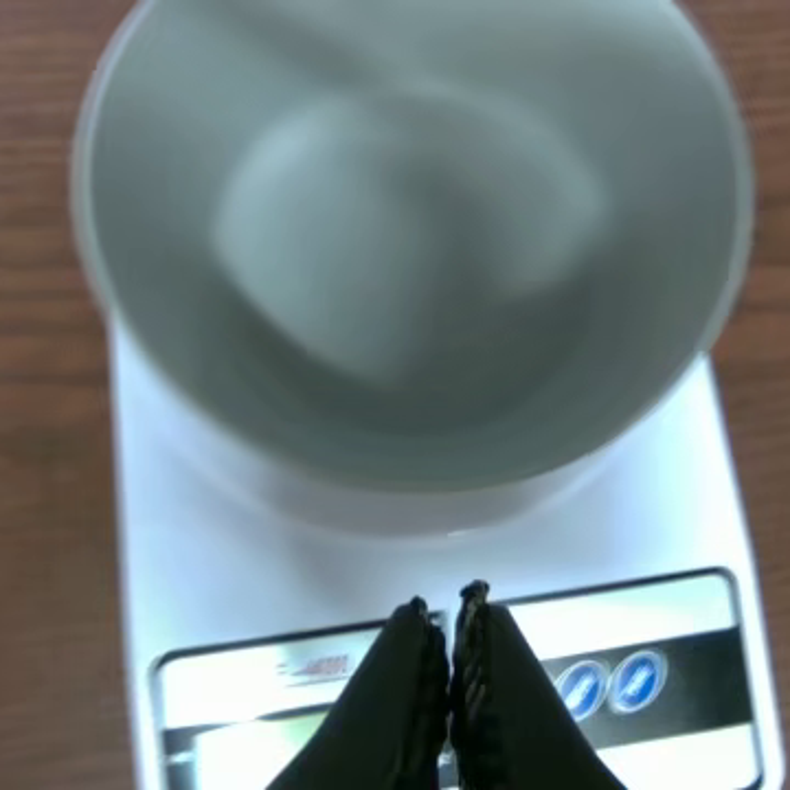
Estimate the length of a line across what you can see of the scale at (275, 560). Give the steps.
Real size ~ 15.3 cm
Edges: (121, 558), (751, 558)
Size in the image = 751 - 121 = 630 px
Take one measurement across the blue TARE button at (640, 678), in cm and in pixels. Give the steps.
Real size ~ 1.7 cm
Edges: (611, 708), (661, 658)
Size in the image = sqrt((661 - 611)**2 + (708 - 658)**2) = 71 px
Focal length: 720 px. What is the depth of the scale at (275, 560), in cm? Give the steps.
Distance from the camera = focal length * real size / size in the image = 720 * 15.3 / 630 = 17.5 cm
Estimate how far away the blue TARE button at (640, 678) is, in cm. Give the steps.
Distance from the camera = focal length * real size / size in the image = 720 * 1.7 / 71 = 17.2 cm
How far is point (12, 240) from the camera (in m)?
0.202
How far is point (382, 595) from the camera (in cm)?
16.9
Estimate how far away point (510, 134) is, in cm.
17.4
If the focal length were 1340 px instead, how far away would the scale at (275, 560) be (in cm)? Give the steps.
Distance from the camera = focal length * real size / size in the image = 1340 * 15.3 / 630 = 32.5 cm
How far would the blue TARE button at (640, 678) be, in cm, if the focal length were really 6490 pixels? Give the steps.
Distance from the camera = focal length * real size / size in the image = 6490 * 1.7 / 71 = 155.4 cm
